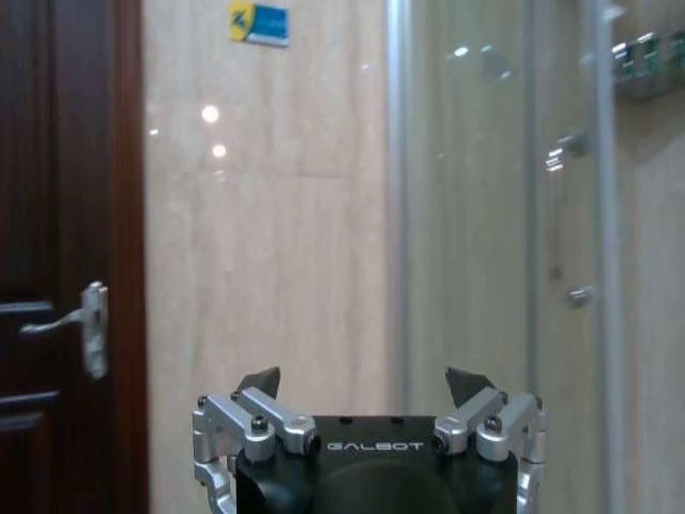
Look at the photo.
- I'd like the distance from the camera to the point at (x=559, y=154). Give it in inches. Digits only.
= 15.9
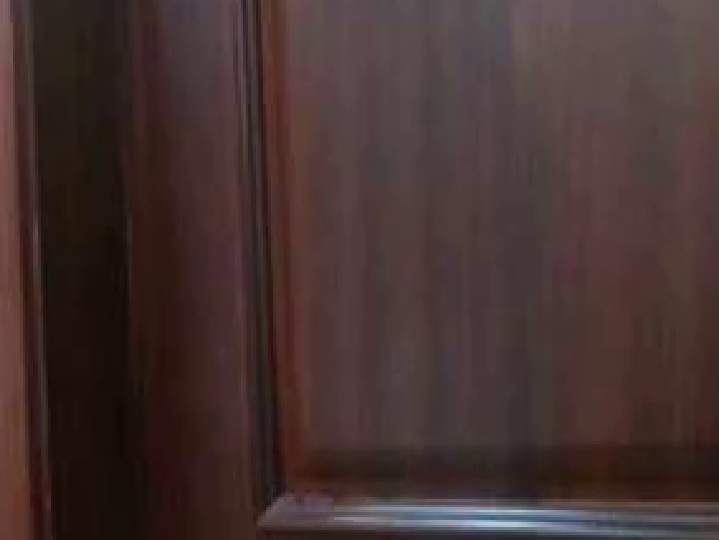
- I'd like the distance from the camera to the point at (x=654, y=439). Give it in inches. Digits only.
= 19.3
